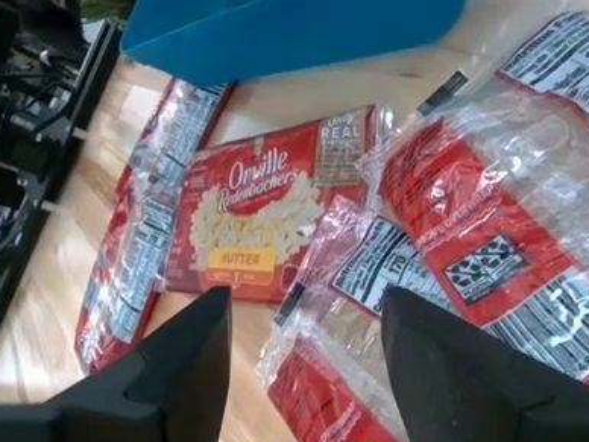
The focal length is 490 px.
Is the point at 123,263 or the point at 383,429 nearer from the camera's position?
the point at 383,429

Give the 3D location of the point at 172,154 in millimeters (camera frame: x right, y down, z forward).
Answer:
(-100, -54, 395)

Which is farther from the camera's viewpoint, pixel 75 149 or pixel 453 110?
pixel 75 149

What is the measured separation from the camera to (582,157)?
16.9cm

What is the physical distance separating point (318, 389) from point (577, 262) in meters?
0.114

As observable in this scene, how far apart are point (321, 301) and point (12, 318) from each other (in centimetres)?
58.1

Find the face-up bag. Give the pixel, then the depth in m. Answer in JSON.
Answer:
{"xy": [249, 222], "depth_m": 0.280}

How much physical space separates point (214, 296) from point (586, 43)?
16.6 centimetres

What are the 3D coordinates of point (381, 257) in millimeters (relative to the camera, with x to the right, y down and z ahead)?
(37, 16, 212)

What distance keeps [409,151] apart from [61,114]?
60.9cm

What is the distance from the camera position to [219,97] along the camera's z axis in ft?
1.247

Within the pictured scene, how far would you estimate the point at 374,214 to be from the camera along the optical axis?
22.3 centimetres

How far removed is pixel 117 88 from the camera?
615 millimetres

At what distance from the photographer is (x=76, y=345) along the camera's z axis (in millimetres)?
427

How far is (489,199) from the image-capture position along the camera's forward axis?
18.0 cm

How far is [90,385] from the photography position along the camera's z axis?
6.2cm

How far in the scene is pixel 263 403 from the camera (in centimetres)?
24.9

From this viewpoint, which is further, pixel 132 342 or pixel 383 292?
pixel 132 342
